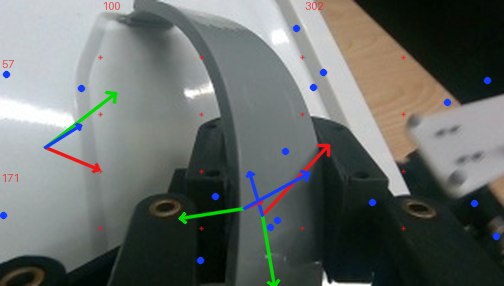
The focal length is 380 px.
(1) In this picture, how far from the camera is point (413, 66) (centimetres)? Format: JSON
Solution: {"estimate_cm": 57.1}
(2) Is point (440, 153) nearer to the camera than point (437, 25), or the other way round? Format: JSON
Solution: {"estimate": "point (440, 153)"}
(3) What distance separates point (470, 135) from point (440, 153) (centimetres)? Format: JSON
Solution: {"estimate_cm": 1.8}
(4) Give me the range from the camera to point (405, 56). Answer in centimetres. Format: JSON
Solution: {"estimate_cm": 58.4}
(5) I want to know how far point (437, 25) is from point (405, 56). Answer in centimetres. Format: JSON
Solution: {"estimate_cm": 61.7}
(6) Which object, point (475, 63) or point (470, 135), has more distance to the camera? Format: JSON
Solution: {"estimate": "point (475, 63)"}
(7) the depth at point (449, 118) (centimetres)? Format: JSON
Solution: {"estimate_cm": 20.1}
